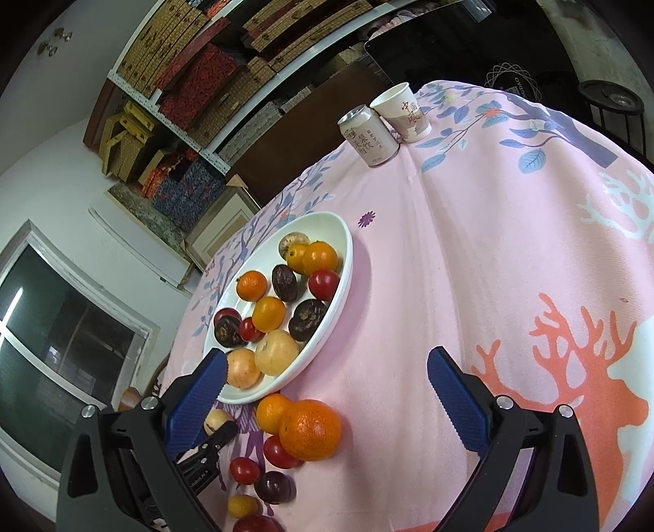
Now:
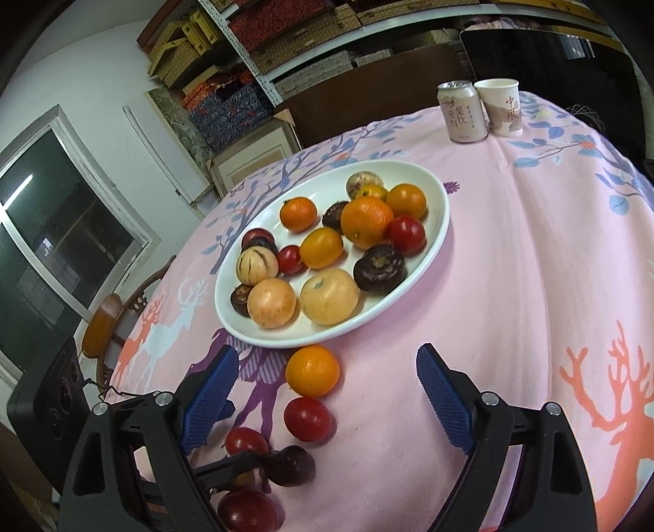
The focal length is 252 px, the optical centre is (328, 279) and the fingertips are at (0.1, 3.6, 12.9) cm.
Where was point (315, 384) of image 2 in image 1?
[276, 423]
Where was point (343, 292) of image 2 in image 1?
[282, 348]
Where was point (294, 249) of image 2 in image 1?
[249, 320]
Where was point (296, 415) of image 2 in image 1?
[271, 450]
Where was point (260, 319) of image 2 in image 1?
[235, 383]
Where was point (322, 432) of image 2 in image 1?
[291, 458]
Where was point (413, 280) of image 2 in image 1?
[327, 323]
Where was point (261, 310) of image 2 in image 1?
[233, 376]
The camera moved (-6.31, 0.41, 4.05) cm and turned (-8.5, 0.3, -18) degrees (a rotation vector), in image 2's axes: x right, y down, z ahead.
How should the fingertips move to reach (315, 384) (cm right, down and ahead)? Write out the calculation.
In image 1: (276, 423)
Lens distortion: too large to triangulate
Depth by eye ≈ 14.8 cm
Right of the camera ≈ -0.9 cm
Down from the camera ≈ 6.5 cm
From the fingertips = (right, down, depth) - fingertips = (-0.9, 6.5, 14.8) - (0.1, 3.6, 12.9) = (-1.0, 2.9, 1.9) cm
Is that point where the fingertips would close? no
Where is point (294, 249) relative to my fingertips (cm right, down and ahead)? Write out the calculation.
In image 1: (249, 320)
Lens distortion: too large to triangulate
Depth by eye ≈ 24.2 cm
Right of the camera ≈ -3.4 cm
Down from the camera ≈ -3.0 cm
From the fingertips = (right, down, depth) - fingertips = (-3.4, -3.0, 24.2) - (0.1, 3.6, 12.9) = (-3.5, -6.6, 11.3) cm
Is that point where the fingertips would close? no
